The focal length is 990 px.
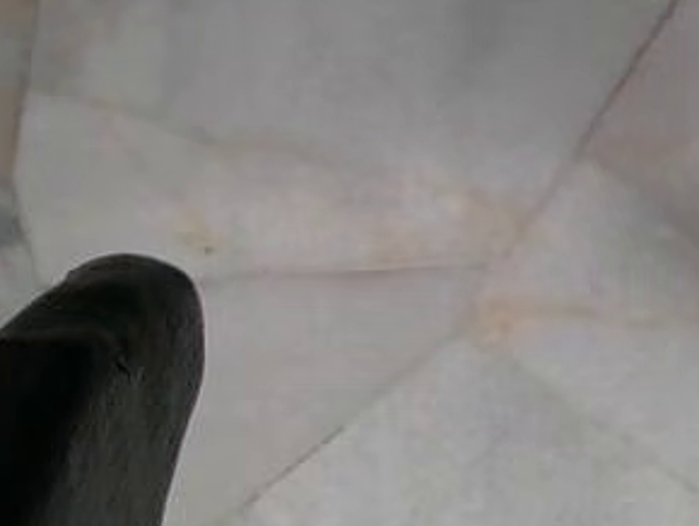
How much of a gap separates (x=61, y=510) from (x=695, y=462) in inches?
24.81

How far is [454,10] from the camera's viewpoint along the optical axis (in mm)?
641

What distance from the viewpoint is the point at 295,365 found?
27.97 inches

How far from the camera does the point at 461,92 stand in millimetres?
648

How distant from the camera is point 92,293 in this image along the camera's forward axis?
0.296ft

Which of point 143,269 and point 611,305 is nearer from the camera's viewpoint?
point 143,269

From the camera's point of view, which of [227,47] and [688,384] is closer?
[688,384]

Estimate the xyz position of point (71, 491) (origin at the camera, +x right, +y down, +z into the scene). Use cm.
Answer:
(-1.9, 1.6, 7.0)

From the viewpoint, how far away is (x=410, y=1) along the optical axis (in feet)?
2.128

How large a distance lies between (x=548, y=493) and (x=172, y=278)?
60.9 cm

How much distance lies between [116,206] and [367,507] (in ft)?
0.937

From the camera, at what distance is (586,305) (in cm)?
64.3

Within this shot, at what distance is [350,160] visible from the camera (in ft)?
2.221

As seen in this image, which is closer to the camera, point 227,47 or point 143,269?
point 143,269

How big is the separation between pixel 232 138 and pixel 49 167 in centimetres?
14.8

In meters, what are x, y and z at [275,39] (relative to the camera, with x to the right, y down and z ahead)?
(-0.050, -0.154, 0.680)

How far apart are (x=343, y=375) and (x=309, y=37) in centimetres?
23.7

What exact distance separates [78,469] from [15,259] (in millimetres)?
735

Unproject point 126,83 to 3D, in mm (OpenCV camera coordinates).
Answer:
(-159, -129, 718)

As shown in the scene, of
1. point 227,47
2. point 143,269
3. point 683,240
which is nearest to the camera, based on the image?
point 143,269

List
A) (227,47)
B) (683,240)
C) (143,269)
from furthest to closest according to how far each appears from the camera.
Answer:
1. (227,47)
2. (683,240)
3. (143,269)

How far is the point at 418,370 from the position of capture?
0.683m

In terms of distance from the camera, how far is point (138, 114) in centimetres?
71.8
